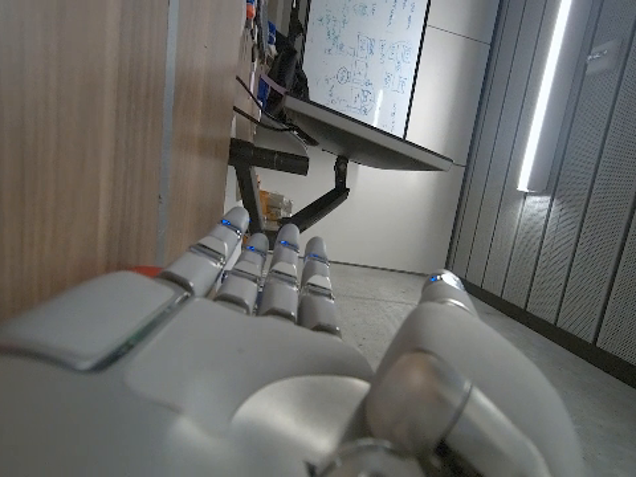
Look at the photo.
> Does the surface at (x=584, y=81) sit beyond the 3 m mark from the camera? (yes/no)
no
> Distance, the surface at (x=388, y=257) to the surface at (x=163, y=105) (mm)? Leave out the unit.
2305
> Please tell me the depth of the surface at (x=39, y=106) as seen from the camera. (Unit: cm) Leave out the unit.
13.1
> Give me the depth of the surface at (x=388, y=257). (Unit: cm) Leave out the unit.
242.0
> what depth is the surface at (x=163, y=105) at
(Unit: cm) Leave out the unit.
24.6
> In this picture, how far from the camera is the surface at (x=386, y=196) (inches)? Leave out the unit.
91.4
